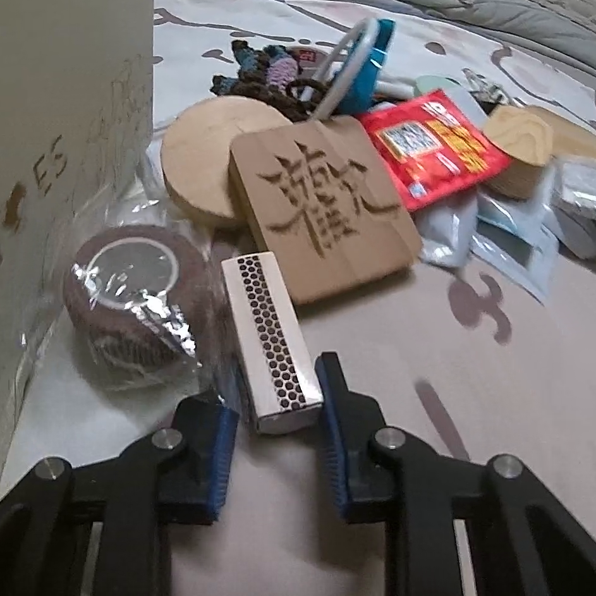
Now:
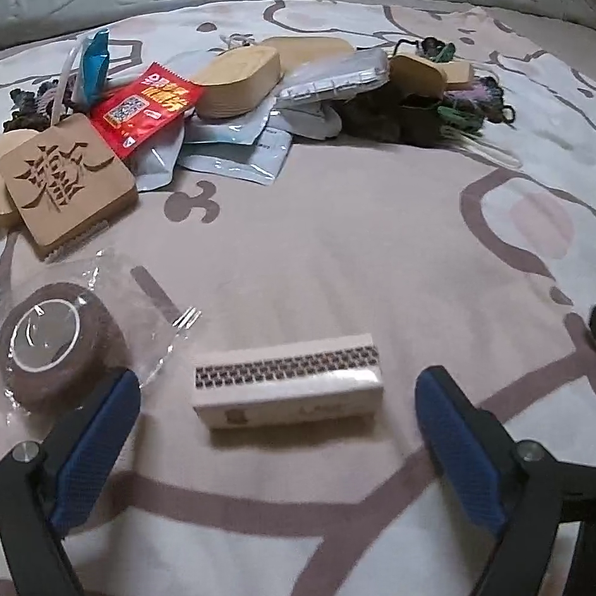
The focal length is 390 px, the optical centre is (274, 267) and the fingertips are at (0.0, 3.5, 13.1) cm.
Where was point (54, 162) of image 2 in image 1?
[318, 176]
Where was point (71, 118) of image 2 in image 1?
[344, 120]
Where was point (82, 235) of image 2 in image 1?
[341, 297]
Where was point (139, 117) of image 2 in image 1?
[431, 161]
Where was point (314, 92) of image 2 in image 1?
out of view
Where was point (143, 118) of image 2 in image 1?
[436, 163]
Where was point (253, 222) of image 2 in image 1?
[550, 361]
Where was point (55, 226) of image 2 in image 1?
[314, 275]
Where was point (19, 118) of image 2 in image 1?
[252, 84]
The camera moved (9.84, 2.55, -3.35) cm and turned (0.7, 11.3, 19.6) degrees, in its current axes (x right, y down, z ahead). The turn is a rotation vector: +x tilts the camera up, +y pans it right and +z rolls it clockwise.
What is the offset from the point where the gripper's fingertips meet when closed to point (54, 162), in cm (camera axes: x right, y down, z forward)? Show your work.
Same point in image 1: (318, 176)
Lens distortion: too large to triangulate
Depth by eye: about 18.8 cm
Right of the camera: about -12.3 cm
Down from the camera: about -5.9 cm
Offset = (right, down, depth) - fingertips = (-12.3, -5.9, 18.8) - (0.0, 3.5, 13.1) = (-12.3, -9.4, 5.7) cm
If I closed now, would that point be between the fingertips? no
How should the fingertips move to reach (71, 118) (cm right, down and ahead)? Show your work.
Same point in image 1: (344, 120)
Lens distortion: too large to triangulate
Depth by eye: about 20.2 cm
Right of the camera: about -12.4 cm
Down from the camera: about -9.1 cm
Offset = (right, down, depth) - fingertips = (-12.4, -9.1, 20.2) - (0.0, 3.5, 13.1) = (-12.4, -12.6, 7.1) cm
If I closed now, would that point be between the fingertips? no
